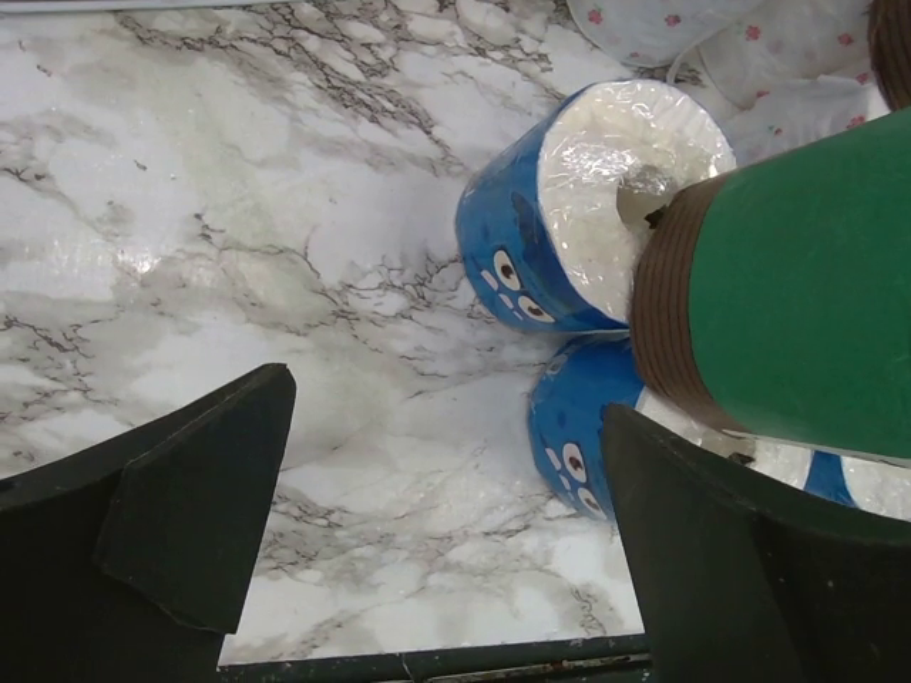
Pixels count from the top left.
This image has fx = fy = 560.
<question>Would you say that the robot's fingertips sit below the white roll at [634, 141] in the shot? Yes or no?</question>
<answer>Yes.</answer>
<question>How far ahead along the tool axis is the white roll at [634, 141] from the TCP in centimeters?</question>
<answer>13.9 centimetres.</answer>
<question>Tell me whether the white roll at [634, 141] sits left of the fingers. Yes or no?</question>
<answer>No.</answer>
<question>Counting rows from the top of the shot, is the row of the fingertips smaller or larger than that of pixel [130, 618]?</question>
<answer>Smaller.</answer>
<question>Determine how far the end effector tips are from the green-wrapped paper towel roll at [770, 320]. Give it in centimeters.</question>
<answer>11.2 centimetres.</answer>
